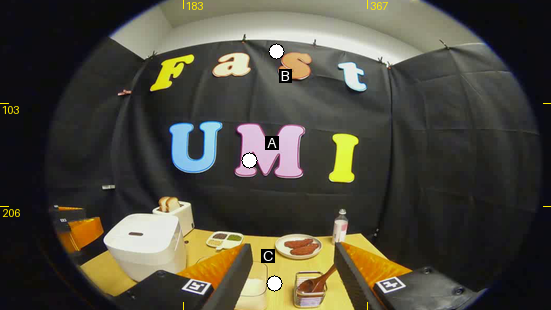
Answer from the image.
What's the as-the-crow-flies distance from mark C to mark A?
64.7 centimetres
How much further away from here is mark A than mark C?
48.9 centimetres
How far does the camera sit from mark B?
92.0 centimetres
